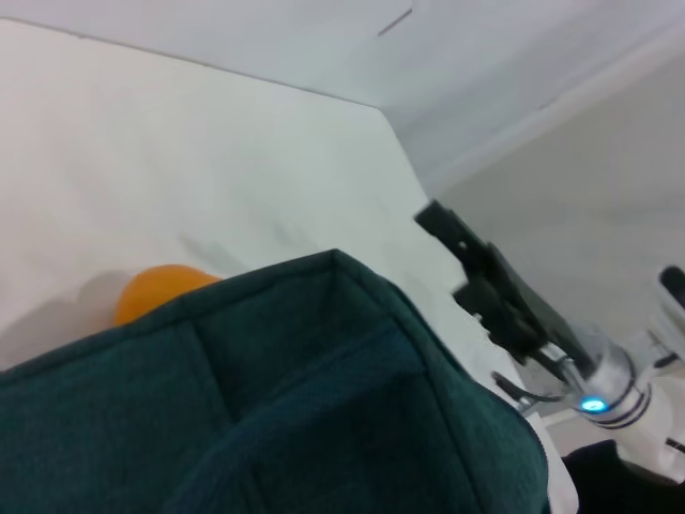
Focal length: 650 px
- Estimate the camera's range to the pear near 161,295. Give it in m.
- around 0.340m
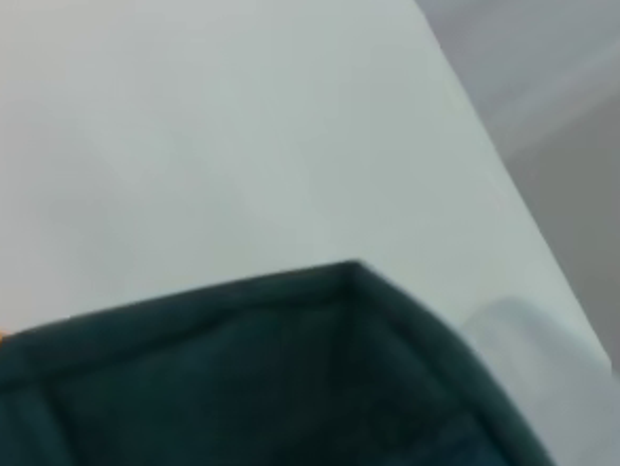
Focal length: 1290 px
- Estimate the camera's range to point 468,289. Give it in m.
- around 0.744m
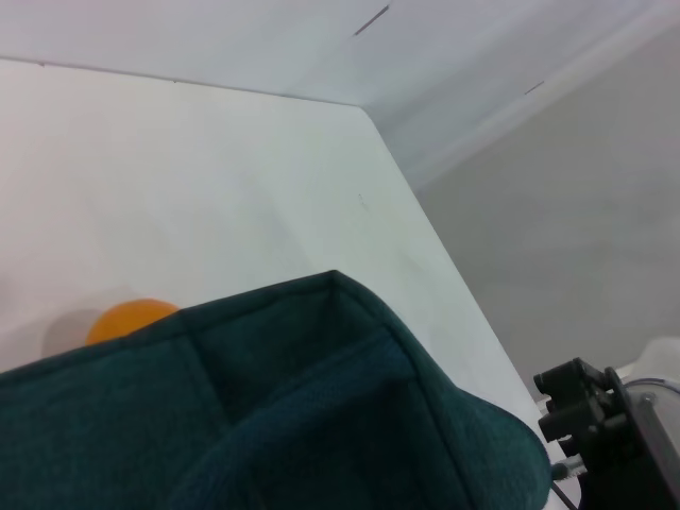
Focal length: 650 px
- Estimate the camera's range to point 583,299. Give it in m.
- around 1.497m
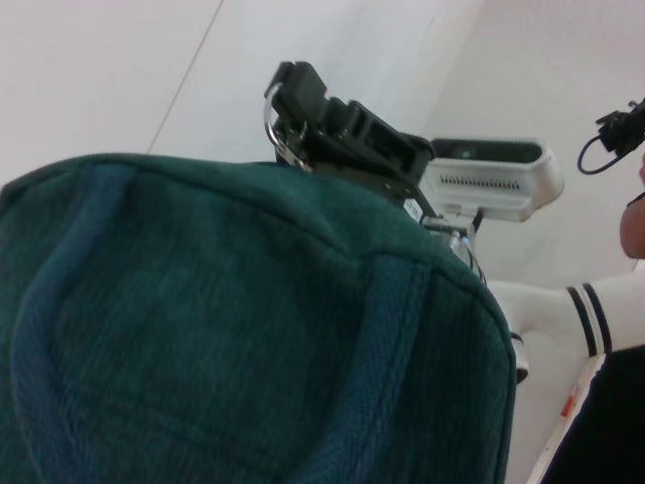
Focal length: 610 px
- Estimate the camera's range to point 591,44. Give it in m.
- around 1.535m
